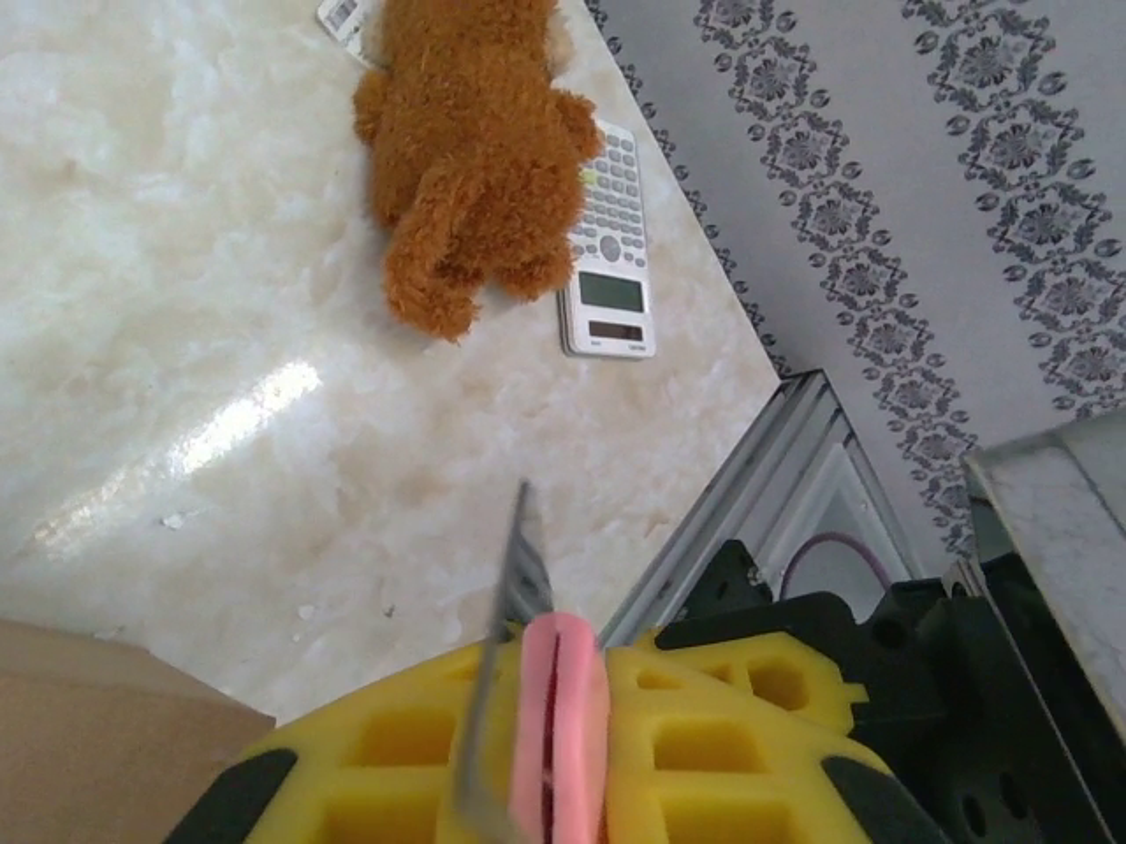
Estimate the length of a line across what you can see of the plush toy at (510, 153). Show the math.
Actual size: about 12.5 cm
Edge pixels: (372, 179), (598, 137)
Apparent size = sqrt((598 - 372)^2 + (179 - 137)^2) = 230 px
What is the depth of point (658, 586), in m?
0.480
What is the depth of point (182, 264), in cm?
31.4
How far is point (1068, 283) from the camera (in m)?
0.491
